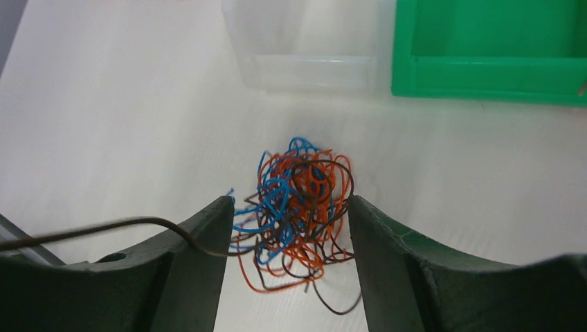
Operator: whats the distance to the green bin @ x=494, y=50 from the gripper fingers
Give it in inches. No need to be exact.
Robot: approx 8 inches
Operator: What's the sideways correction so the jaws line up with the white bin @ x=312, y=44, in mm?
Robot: It comes to 20 millimeters right.
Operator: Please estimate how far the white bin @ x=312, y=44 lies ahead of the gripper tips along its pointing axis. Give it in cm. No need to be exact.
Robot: 17 centimeters forward.
